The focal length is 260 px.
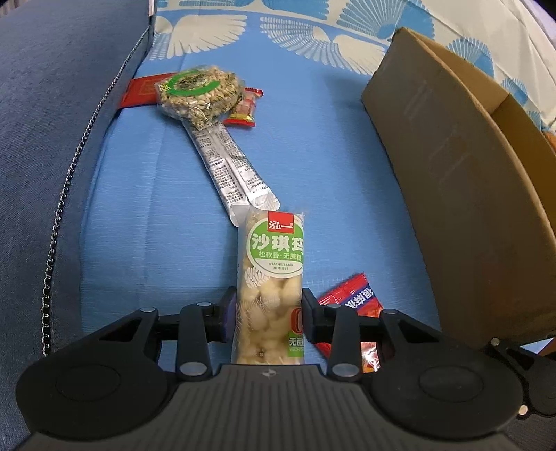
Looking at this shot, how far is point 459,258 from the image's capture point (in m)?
0.17

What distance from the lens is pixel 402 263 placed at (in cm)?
20.7

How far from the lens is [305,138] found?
25.1 centimetres

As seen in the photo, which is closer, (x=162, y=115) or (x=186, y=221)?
(x=186, y=221)

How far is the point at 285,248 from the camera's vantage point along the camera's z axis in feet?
0.47

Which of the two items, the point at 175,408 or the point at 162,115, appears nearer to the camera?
the point at 175,408

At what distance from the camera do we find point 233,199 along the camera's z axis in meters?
0.19

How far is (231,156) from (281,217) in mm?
89

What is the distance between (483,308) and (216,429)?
20.0cm

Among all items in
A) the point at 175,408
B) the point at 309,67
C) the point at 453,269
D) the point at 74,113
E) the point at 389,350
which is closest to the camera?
the point at 175,408

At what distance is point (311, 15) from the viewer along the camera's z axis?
1.183 feet

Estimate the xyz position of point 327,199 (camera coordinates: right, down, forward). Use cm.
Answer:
(4.8, -2.8, 22.0)

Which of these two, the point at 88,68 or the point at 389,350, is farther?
the point at 88,68

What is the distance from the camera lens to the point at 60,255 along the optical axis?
0.13m

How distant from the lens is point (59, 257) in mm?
128

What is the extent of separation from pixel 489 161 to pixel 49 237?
12.12 inches

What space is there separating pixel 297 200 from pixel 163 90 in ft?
0.55

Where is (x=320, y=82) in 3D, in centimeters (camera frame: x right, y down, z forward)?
(6.7, -21.0, 31.5)

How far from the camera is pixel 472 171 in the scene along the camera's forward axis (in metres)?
0.15

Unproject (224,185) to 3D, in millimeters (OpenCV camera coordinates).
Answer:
(-37, -37, 197)

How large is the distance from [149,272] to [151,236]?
0.03 m

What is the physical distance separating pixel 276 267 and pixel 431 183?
17.0 cm

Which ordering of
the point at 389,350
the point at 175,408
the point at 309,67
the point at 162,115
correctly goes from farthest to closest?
the point at 309,67 → the point at 162,115 → the point at 389,350 → the point at 175,408
